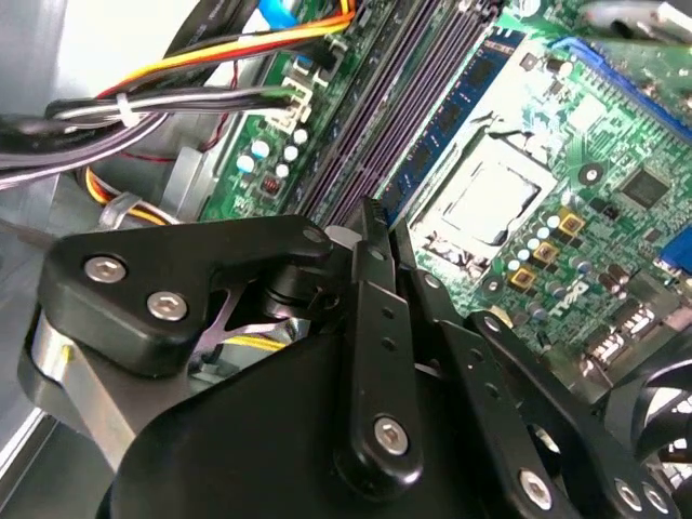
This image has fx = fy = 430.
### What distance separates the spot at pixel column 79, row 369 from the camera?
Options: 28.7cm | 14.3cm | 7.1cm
7.1cm

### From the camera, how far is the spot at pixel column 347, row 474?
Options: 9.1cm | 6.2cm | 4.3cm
6.2cm

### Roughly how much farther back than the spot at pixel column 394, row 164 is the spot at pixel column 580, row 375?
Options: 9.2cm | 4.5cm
4.5cm

